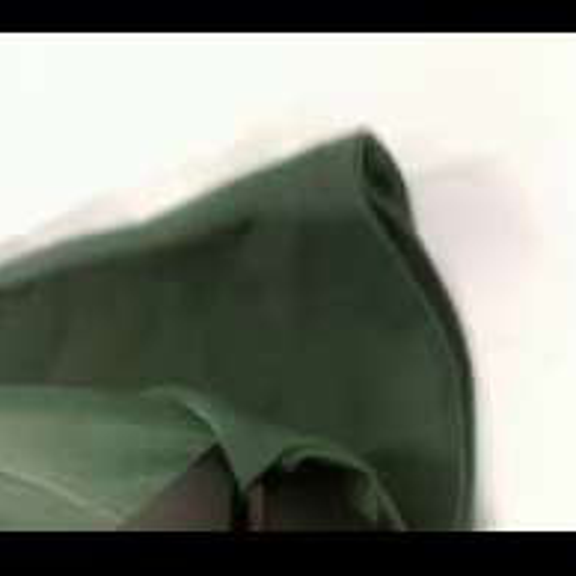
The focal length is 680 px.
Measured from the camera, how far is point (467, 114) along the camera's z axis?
0.188 m

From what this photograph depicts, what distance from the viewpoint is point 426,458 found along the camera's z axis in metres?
0.208

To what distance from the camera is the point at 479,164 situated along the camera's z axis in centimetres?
18.9

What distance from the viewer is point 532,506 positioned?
202mm

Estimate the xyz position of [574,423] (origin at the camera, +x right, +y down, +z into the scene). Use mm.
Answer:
(78, 37, 190)

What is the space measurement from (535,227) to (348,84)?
68 millimetres

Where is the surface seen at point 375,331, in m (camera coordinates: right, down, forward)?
(0.027, 0.013, 0.211)

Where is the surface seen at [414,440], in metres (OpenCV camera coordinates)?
(0.038, 0.047, 0.208)

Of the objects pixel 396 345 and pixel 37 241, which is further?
pixel 37 241

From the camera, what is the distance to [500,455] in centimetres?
20.5

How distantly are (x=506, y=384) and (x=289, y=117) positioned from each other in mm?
105

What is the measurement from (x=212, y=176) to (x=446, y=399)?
112mm

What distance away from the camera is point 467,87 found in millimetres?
186

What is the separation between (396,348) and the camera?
20.9 centimetres

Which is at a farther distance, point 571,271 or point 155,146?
point 155,146

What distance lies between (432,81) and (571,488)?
119 millimetres

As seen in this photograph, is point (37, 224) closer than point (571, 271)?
No

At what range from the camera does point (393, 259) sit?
0.675 feet

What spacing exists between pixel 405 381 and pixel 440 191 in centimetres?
5.7

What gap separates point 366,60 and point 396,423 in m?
0.108

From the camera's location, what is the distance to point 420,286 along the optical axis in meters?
0.205
